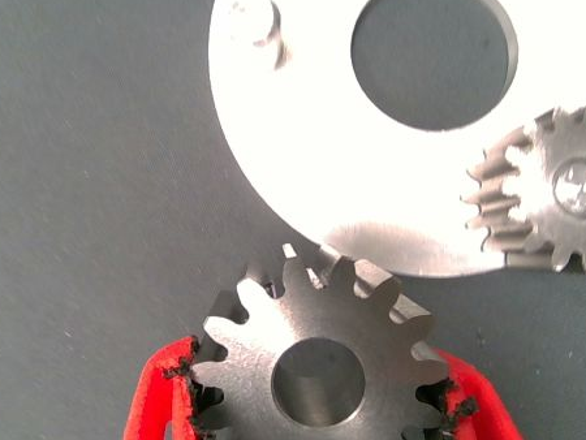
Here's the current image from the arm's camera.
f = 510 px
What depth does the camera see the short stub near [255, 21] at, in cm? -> 13.0
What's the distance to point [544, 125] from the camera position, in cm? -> 13.3
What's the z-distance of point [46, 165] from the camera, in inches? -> 6.2
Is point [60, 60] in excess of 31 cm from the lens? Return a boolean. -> false
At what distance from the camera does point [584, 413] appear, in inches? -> 6.1
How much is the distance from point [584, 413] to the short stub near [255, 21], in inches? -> 5.8
